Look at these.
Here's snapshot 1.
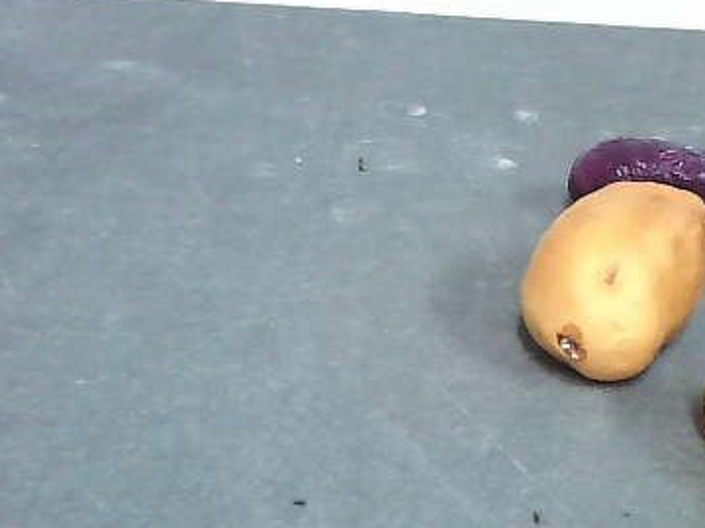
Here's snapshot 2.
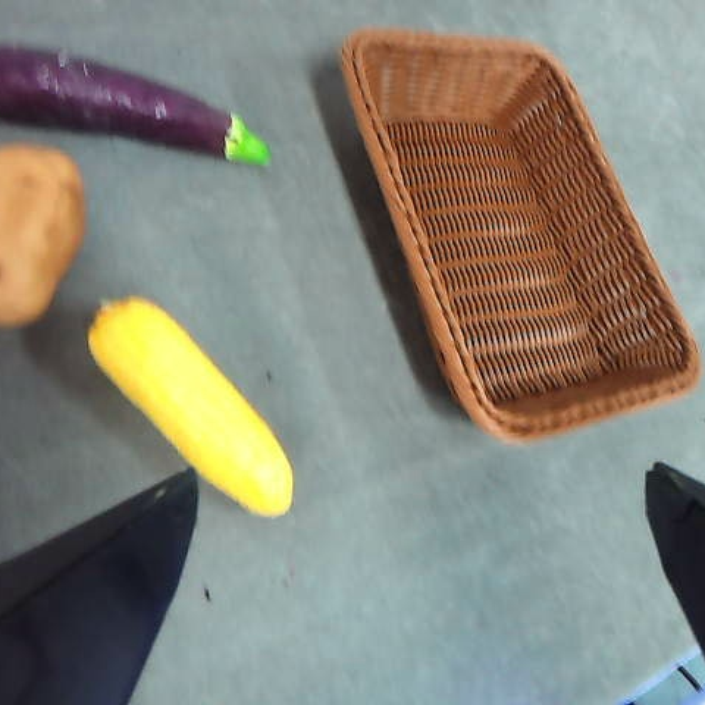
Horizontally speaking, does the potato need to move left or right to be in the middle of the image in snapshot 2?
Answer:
Right
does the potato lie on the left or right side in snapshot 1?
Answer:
Right
